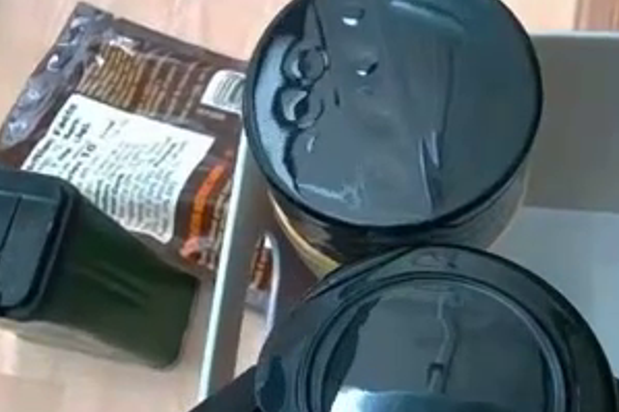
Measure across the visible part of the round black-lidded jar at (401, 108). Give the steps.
True span ≈ 4.2 cm
Edges: (247, 134), (542, 86)
Span in the image = sqrt((542 - 247)^2 + (134 - 86)^2) = 299 px
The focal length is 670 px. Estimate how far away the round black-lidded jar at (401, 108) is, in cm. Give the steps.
Depth = focal length * true span / span in the image = 670 * 4.2 / 299 = 9.4 cm
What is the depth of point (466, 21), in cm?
9.8
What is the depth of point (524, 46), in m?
0.095
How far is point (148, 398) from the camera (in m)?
0.207
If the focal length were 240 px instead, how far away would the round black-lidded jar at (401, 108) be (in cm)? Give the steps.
Depth = focal length * true span / span in the image = 240 * 4.2 / 299 = 3.4 cm
